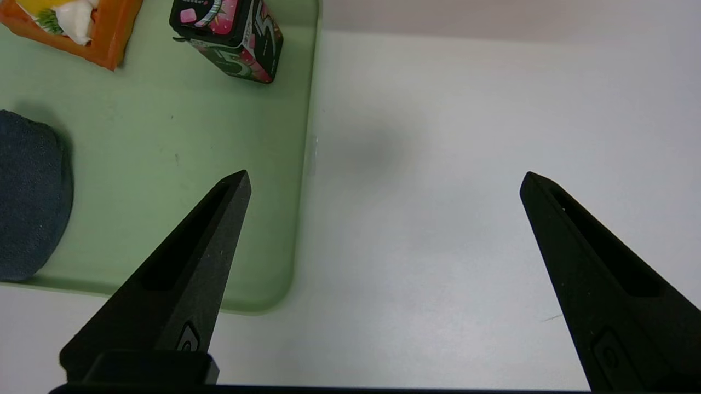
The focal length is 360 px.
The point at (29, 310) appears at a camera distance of 29 cm.
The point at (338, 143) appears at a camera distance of 29 cm.
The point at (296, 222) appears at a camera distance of 28 cm.
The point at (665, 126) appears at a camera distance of 28 cm.
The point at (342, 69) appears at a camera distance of 29 cm.
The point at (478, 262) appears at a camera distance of 28 cm.
